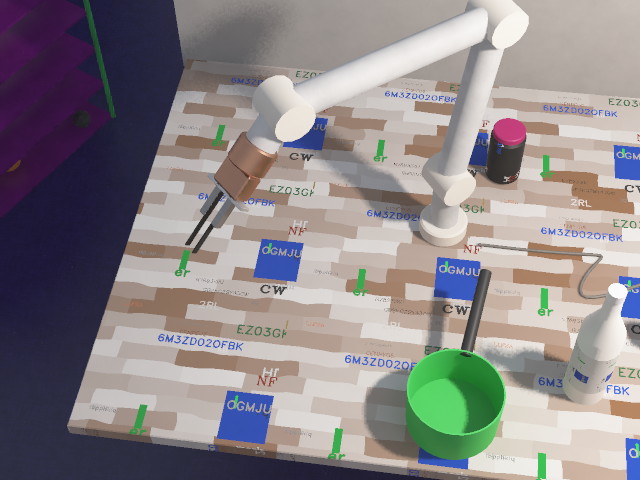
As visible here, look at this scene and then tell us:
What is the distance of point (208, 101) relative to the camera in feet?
7.85

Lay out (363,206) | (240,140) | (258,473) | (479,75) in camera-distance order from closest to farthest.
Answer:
(240,140) < (479,75) < (363,206) < (258,473)

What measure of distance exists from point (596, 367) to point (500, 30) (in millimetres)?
592

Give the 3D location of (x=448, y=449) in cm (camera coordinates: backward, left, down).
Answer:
(-180.0, -22.0, 35.9)

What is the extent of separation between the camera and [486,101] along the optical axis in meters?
1.86

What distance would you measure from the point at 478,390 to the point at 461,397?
35 mm

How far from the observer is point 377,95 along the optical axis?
7.860ft

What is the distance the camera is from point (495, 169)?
86.21 inches

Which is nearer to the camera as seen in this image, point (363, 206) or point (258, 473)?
point (363, 206)

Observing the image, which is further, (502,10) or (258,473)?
(258,473)

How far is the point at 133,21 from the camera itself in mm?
3764

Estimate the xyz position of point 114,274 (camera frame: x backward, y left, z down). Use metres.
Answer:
(-3.064, 0.599, 0.101)

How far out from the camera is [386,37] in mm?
2343

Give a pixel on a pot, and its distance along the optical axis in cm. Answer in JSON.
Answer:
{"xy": [456, 394], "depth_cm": 190.6}

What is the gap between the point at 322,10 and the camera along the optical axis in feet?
7.58

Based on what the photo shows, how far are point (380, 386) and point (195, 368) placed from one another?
1.131 ft

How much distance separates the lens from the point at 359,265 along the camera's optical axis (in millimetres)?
2096

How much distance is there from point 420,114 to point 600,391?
0.79 m
